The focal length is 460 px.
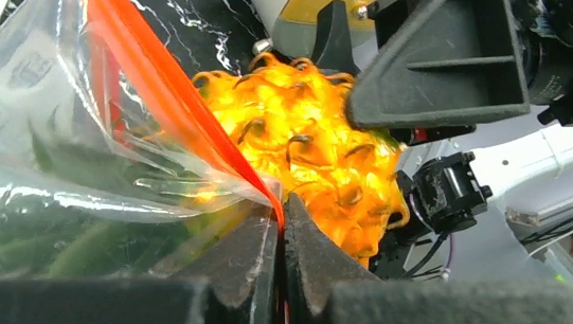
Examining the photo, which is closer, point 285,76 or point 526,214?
point 285,76

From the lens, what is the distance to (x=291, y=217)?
4.50 inches

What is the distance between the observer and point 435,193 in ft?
1.795

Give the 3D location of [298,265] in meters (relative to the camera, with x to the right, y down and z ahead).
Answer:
(0.002, 0.019, 0.085)

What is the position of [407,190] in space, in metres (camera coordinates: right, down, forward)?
(0.175, 0.040, 0.666)

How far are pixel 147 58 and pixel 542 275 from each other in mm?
892

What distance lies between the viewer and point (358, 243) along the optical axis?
0.539ft

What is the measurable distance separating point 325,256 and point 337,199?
68mm

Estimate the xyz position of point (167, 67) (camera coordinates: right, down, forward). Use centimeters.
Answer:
(-3.4, -2.7, 12.9)

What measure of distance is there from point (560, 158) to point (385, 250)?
0.237m

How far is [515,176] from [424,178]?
0.101 metres

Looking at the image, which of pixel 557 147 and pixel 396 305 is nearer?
pixel 396 305

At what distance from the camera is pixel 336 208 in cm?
15.7

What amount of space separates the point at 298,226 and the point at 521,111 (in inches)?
4.93

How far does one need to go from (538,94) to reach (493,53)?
10.5cm

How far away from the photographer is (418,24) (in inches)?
7.23

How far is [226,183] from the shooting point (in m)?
0.131

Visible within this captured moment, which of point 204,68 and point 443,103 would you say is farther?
point 204,68

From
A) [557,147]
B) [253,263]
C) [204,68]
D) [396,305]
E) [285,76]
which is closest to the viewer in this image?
[396,305]

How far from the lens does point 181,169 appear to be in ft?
0.435

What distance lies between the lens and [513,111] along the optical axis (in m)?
0.185

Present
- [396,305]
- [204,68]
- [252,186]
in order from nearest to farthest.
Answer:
[396,305] → [252,186] → [204,68]

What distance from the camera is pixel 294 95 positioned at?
0.162m
